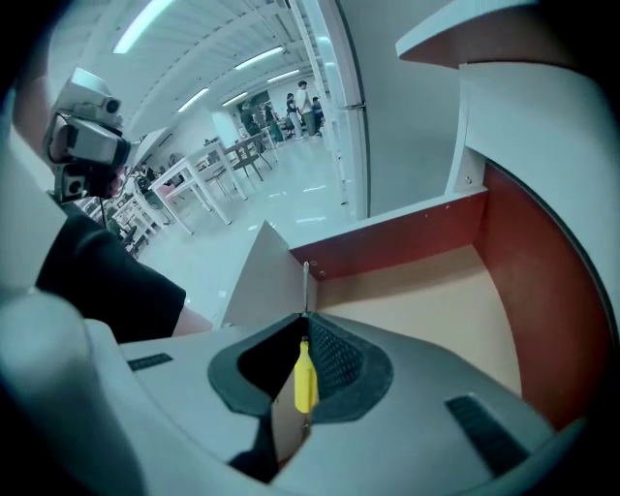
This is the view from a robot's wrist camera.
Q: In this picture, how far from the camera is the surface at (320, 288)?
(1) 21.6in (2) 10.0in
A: (2)
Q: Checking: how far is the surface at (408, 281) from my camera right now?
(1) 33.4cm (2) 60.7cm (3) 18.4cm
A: (3)
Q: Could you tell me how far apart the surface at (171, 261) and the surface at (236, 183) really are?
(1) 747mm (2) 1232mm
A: (2)
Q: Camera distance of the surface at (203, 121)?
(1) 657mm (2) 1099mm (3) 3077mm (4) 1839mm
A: (3)
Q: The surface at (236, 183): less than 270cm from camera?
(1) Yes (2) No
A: (1)
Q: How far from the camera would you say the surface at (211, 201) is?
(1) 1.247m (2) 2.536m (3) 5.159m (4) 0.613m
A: (1)
